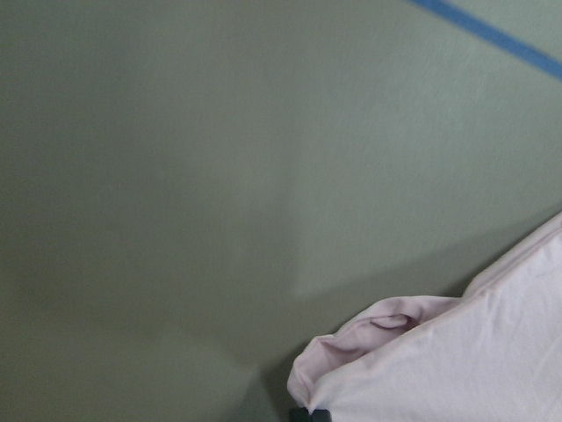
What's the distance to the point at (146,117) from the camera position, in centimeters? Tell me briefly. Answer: It's about 19.6 centimetres away.
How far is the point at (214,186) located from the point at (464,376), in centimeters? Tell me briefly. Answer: Best guess: 15.9 centimetres.
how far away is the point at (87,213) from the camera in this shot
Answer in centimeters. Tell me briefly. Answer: It's 18.8 centimetres away.
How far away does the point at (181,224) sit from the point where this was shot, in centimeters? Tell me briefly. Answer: It's 19.4 centimetres away.
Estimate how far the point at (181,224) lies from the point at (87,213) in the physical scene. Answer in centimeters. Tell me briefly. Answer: 4.3 centimetres
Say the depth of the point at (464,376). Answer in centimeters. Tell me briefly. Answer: About 20.8 centimetres.
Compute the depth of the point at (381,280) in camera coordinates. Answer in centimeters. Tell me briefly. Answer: Looks like 20.7 centimetres.
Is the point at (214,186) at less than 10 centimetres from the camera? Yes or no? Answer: No.
